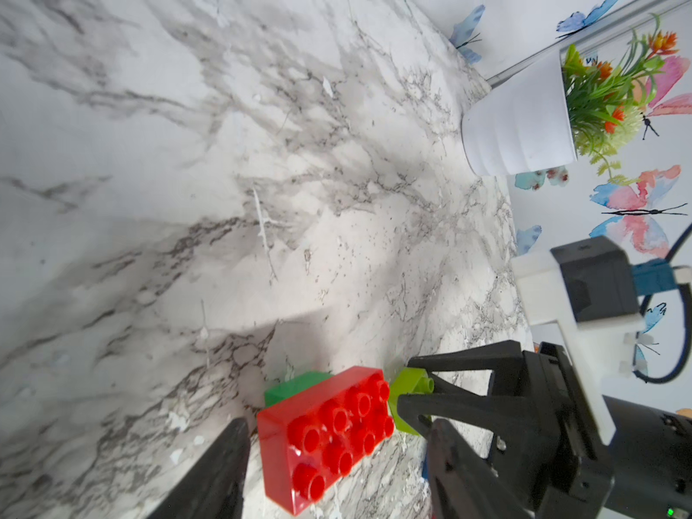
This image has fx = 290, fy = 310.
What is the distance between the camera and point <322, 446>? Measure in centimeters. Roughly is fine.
12 centimeters.
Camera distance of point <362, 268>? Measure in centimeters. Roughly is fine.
21 centimeters.
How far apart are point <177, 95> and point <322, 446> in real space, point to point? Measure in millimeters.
155 millimeters.
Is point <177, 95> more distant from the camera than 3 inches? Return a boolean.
True
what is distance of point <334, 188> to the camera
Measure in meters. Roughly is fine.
0.20 meters.
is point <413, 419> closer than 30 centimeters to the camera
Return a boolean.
True
